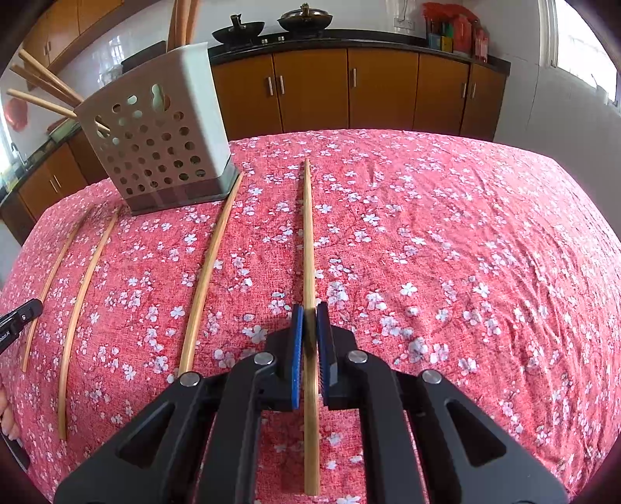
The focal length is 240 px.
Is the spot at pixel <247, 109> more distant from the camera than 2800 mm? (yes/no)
No.

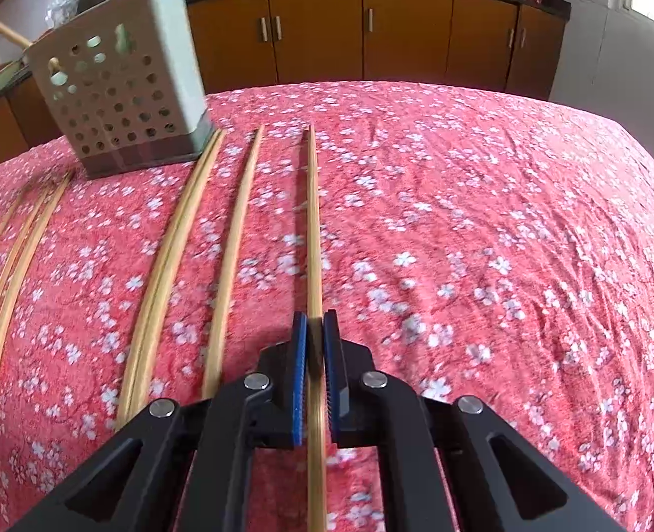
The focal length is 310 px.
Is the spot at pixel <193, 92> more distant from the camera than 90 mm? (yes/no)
Yes.

